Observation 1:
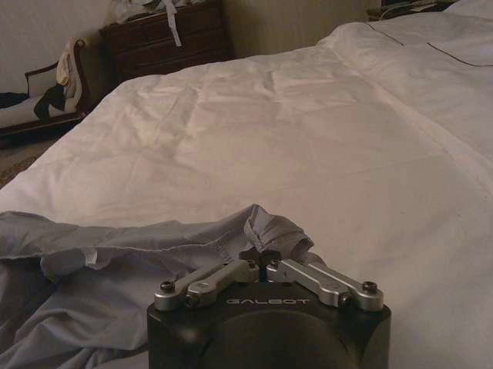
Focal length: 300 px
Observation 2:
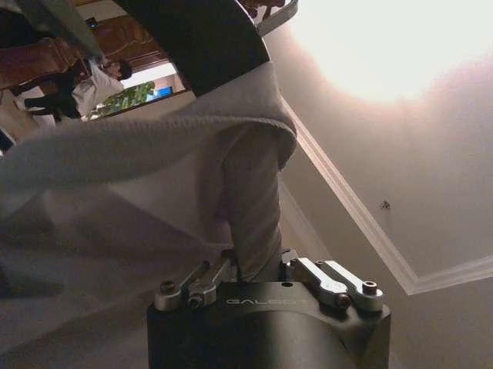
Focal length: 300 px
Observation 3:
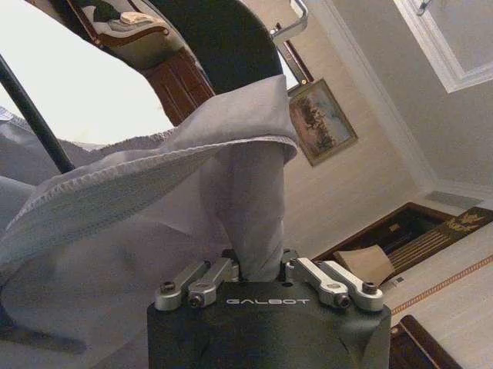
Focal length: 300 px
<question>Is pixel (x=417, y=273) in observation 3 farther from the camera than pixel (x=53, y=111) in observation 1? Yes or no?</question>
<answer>No</answer>
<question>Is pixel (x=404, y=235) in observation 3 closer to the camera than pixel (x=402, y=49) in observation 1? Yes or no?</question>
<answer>No</answer>
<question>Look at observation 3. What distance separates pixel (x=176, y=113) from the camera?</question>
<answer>3109 mm</answer>
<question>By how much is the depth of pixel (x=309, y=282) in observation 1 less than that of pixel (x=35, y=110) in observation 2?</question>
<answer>3093 mm</answer>
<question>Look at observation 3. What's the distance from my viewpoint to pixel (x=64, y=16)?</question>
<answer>3002 mm</answer>
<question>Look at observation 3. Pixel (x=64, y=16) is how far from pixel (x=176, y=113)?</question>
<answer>1466 mm</answer>
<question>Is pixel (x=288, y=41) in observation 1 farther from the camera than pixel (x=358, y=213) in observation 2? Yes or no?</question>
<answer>Yes</answer>
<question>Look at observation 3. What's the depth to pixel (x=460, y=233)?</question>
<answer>2428 mm</answer>
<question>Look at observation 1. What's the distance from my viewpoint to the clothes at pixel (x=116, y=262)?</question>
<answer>337 mm</answer>
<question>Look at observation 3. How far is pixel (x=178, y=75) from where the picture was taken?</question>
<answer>3069 mm</answer>
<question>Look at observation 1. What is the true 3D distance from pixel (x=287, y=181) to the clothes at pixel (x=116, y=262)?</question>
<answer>322 mm</answer>
